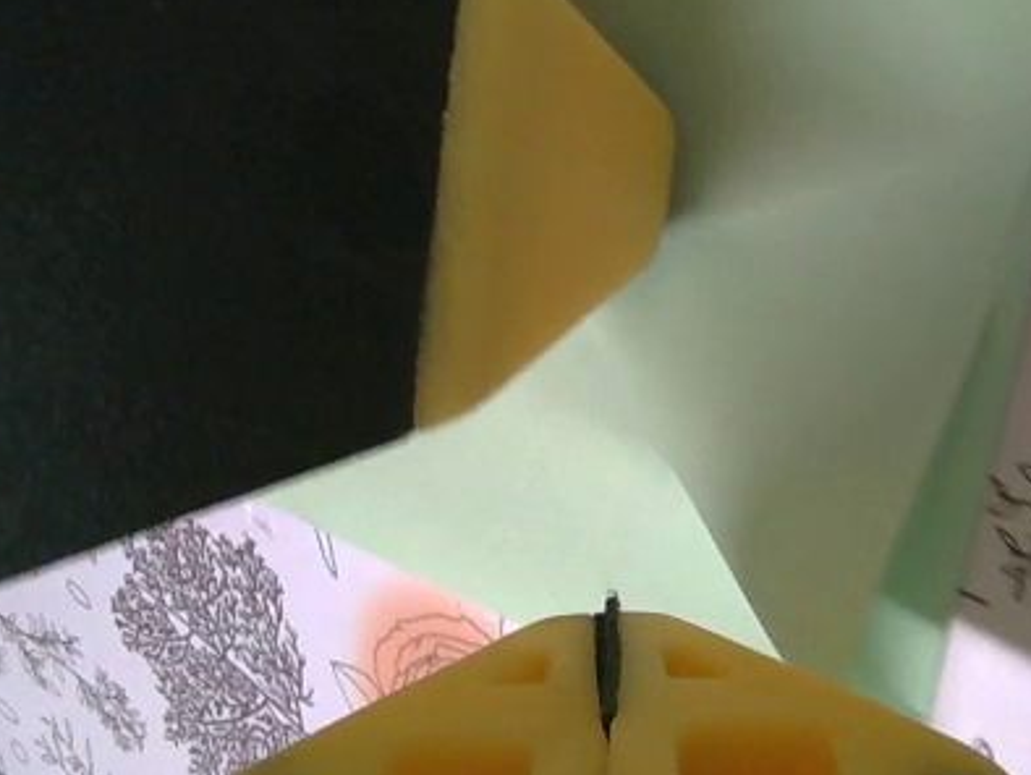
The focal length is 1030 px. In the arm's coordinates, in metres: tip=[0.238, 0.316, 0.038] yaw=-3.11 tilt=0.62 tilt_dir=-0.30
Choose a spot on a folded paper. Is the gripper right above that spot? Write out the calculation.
Folded paper: at (875, 174)
Spot straight below the gripper: (733, 548)
Gap right in the picture ≈ 0.014 m
Gap up in the picture ≈ 0.043 m
Picture right, in the arm's axes = (cos(yaw), sin(yaw)) = (cos(-3.11), sin(-3.11)) = (-1.000, -0.032)
Picture up, in the arm's axes = (-sin(yaw), cos(yaw)) = (0.032, -1.000)
Move = gap right · picture right + gap up · picture up = 0.014 · (-1.000, -0.032) + 0.043 · (0.032, -1.000) = (-0.013, -0.043) m
Goal = tip + move = (0.238, 0.316) + (-0.013, -0.043) = (0.225, 0.273) m
Length of the move = √((-0.013)² + (-0.043)²) = 0.045 m
Lined up (within 0.02 m)? 0.045 ≥ 0.02, so no
